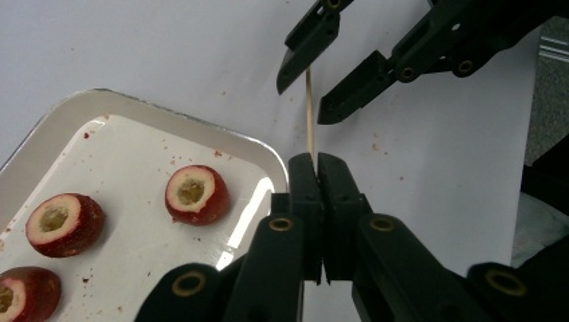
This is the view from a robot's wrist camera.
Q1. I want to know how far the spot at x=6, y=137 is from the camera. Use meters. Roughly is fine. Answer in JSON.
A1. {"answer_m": 0.18}

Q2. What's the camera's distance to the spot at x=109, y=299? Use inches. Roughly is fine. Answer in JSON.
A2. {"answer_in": 6}

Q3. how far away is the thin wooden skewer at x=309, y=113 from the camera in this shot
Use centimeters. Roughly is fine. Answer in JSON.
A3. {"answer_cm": 17}

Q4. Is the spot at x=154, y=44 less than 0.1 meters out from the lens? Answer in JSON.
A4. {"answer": false}

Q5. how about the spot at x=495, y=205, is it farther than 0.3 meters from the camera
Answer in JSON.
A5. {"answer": false}

